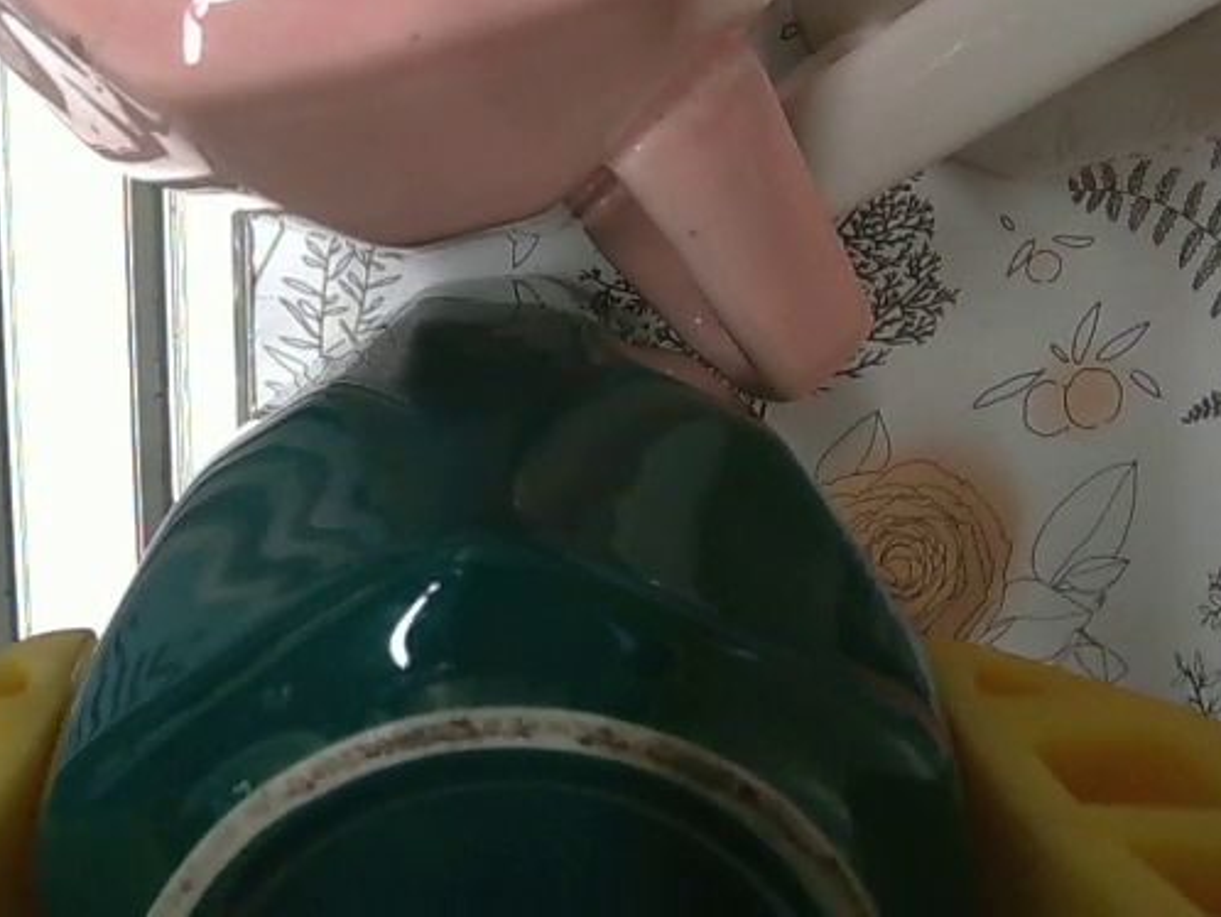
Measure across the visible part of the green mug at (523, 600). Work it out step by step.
True size ~ 6.0 cm
Opposite edges: (126, 600), (886, 600)
Apparent size = 886 - 126 = 760 px
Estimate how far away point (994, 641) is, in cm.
16.7
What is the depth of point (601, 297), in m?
0.162
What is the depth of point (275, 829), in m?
0.061
